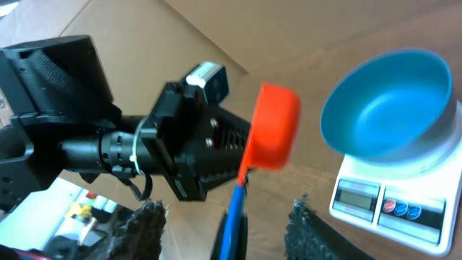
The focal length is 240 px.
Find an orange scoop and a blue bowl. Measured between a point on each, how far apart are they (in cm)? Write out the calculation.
Orange scoop: pixel (278, 107), depth ≈ 15.0 cm
Blue bowl: pixel (388, 100), depth ≈ 36.8 cm
Gap in the image plane ≈ 22.4 cm
Depth gap = 36.8 − 15.0 = 21.8 cm
Straight-line distance = √(gap in the image plane² + depth gap²) = √(22.4² + 21.8²) = 31.3 cm
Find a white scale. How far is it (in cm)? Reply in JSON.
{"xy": [395, 198], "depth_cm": 30.9}
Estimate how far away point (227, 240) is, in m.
0.089
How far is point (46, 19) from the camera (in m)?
0.777
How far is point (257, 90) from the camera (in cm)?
88.6
